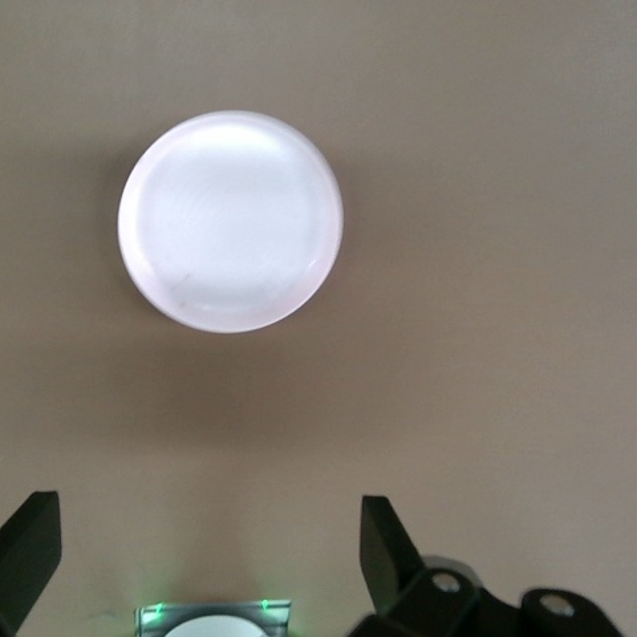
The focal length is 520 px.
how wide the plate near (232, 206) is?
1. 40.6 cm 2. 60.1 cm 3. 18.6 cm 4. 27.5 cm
3
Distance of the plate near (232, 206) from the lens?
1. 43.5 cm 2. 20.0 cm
1
